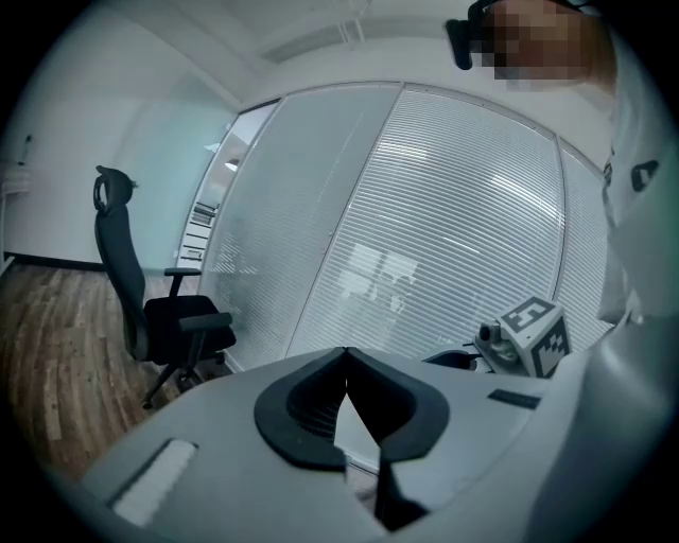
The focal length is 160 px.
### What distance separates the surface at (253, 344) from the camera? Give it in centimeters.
I'd estimate 94.9 centimeters.

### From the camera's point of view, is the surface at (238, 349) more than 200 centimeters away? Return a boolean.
False

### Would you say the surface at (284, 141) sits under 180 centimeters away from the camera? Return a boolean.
True

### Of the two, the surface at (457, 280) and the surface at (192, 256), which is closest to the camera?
The nearer one is the surface at (457, 280).

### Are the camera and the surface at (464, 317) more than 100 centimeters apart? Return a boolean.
False

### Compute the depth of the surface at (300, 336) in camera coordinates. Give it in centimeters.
Somewhere near 80.8 centimeters.

